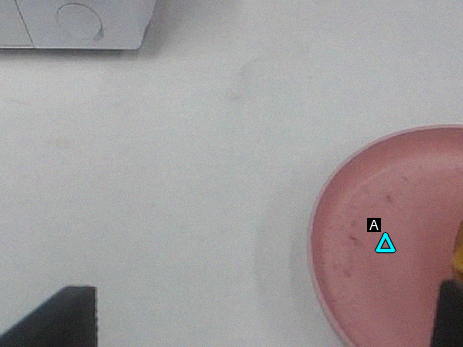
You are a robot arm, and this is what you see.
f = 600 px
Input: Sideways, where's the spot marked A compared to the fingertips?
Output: Right 8.5 centimeters
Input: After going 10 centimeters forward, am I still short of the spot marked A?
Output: Yep
